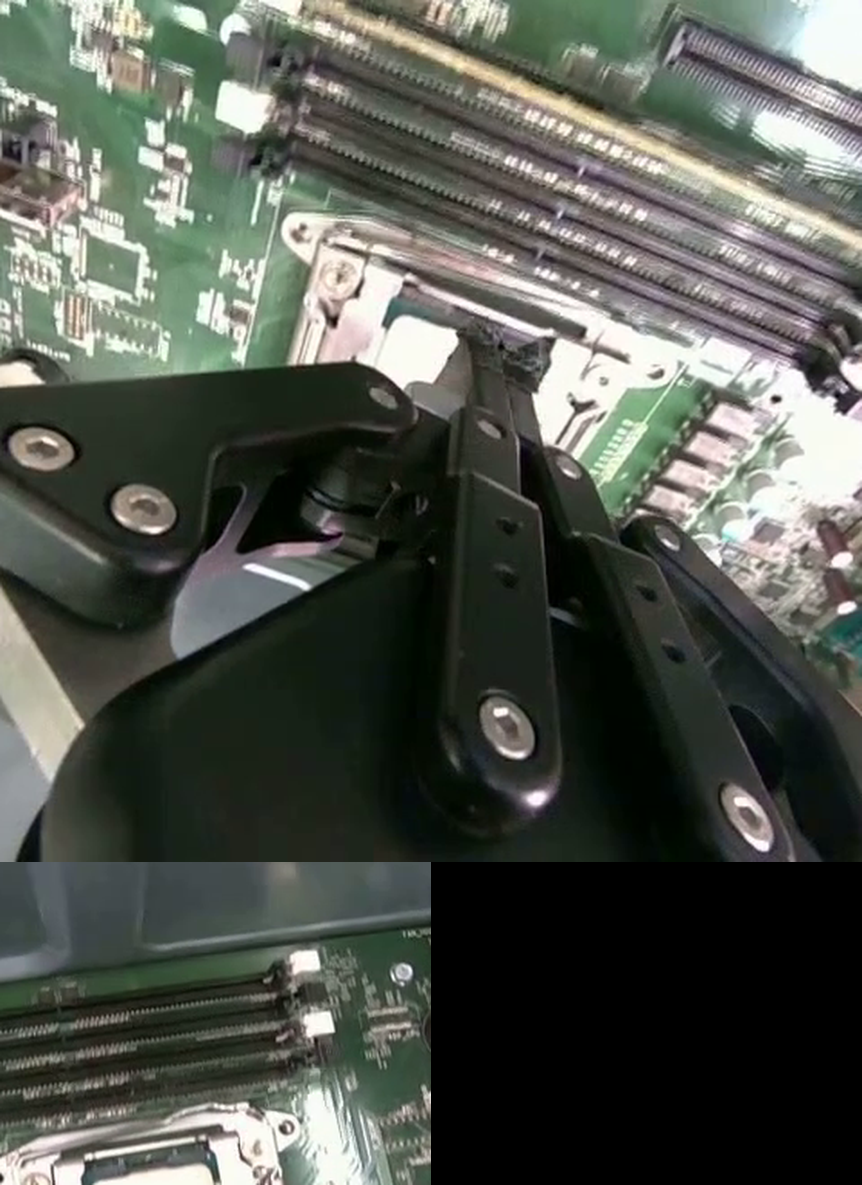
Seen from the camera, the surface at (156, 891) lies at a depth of 17 cm.
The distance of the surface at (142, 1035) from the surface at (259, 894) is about 6 cm.
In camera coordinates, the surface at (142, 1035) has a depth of 20 cm.
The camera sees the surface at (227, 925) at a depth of 20 cm.
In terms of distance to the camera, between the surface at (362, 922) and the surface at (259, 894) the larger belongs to the surface at (362, 922).
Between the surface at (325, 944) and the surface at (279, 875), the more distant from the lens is the surface at (325, 944).
